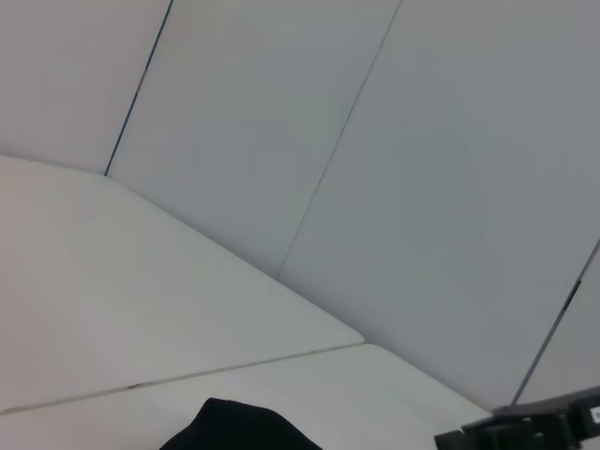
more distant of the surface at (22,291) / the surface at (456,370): the surface at (456,370)
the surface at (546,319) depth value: 845 mm
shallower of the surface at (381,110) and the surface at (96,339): the surface at (96,339)
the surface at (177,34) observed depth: 1149 mm
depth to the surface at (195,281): 843 mm
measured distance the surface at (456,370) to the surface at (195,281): 366 mm
